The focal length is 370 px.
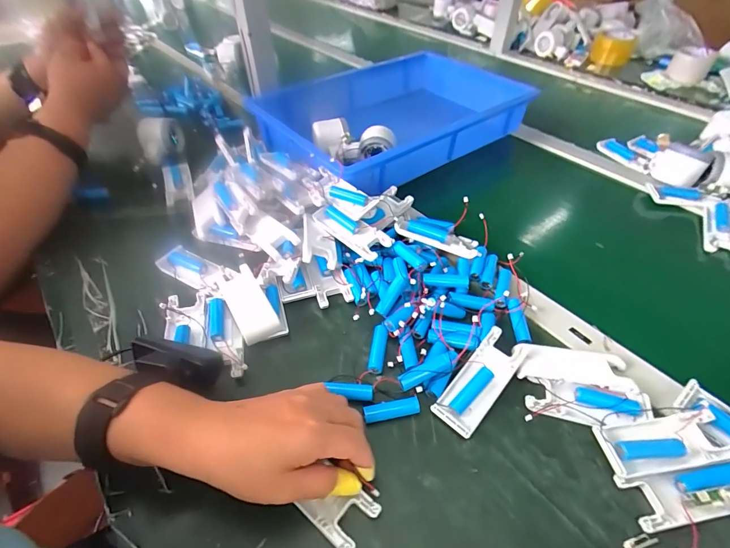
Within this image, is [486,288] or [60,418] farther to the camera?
[486,288]

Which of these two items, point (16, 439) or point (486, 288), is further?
point (486, 288)

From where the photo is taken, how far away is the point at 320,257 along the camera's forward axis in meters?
0.435

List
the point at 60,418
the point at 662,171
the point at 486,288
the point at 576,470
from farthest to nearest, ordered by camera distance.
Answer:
the point at 662,171 > the point at 486,288 > the point at 576,470 > the point at 60,418

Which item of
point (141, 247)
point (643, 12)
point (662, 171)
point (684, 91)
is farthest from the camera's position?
point (643, 12)

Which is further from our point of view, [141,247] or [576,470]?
[141,247]

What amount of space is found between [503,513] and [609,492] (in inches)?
3.48

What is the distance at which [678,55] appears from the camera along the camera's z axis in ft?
2.825

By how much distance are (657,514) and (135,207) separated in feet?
2.219

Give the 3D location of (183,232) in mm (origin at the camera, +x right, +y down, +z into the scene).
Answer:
(-245, -56, 505)

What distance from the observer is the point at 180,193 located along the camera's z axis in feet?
1.838

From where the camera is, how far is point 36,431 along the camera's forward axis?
0.868 feet

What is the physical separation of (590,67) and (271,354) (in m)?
1.012

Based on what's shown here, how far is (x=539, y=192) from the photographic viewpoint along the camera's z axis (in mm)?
659

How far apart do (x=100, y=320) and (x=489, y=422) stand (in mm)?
416

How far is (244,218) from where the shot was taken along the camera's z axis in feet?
1.540

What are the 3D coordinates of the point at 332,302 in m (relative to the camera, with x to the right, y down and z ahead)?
(-0.037, 0.032, 0.427)

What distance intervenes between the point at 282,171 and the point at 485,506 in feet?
1.438

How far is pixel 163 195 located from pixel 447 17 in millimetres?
1084

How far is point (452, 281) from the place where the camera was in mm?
421

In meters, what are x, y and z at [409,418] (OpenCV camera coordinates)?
(0.040, 0.131, 0.338)

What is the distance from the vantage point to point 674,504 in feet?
0.936

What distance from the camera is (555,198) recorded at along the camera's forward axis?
2.139ft
